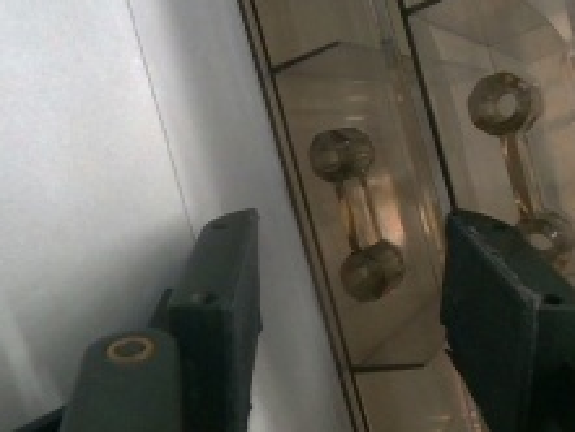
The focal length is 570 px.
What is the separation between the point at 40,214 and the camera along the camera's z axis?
0.264 feet

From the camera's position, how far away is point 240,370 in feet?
0.236

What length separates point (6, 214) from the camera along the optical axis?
76 mm

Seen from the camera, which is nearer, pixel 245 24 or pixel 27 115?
pixel 27 115

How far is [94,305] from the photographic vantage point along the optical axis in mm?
84

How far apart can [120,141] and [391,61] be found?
2.11 inches

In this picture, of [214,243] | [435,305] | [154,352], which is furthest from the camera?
[435,305]

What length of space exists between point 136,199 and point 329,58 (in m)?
0.051

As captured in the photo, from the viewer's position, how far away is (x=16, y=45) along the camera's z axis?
83mm

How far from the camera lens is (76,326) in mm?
81

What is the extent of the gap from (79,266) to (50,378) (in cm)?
1.6

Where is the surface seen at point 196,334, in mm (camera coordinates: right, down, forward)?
(-11, 14, 68)

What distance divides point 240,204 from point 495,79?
5.4 centimetres

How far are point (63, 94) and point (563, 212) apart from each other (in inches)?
3.32

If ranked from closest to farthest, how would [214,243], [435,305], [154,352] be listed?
[154,352], [214,243], [435,305]

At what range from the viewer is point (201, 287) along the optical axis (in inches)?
2.84

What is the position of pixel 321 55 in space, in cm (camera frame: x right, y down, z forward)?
(0.7, -3.4, 11.9)

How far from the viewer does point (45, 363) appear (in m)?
0.077

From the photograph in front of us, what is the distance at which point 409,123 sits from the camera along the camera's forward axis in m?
0.110

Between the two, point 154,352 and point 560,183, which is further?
point 560,183

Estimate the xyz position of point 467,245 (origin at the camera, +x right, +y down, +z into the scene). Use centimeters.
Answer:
(2.6, 0.4, 8.2)

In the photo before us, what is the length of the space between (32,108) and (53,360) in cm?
3.6
